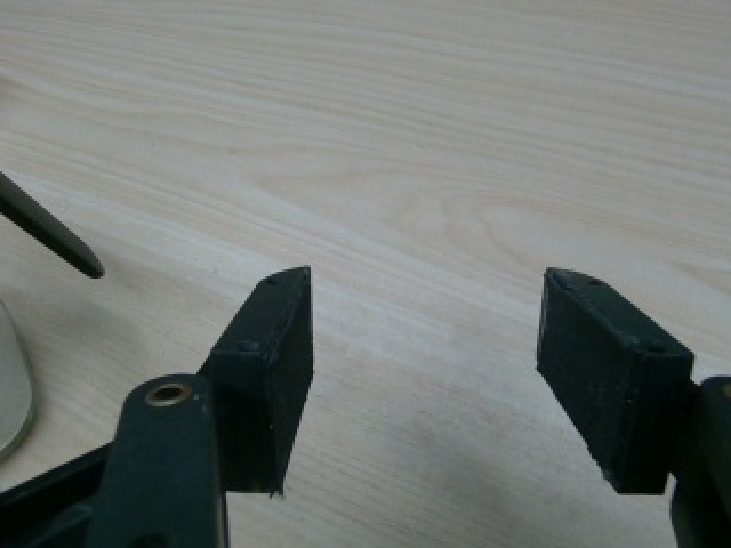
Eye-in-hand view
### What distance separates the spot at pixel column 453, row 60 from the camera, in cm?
From the lens, the spot at pixel column 453, row 60 is about 24.5 cm away.

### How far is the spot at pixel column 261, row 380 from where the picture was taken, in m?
The camera is separated from the spot at pixel column 261, row 380 by 0.071 m.

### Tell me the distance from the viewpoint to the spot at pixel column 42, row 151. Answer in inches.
Measured from the camera, the spot at pixel column 42, row 151 is 9.0 in away.

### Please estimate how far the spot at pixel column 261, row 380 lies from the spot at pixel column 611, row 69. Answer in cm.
The real-world distance between the spot at pixel column 261, row 380 and the spot at pixel column 611, row 69 is approximately 23.6 cm.

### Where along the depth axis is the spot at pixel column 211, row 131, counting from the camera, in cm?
The camera is separated from the spot at pixel column 211, row 131 by 22.6 cm.

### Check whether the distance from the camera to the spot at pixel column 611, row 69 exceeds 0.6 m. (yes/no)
no

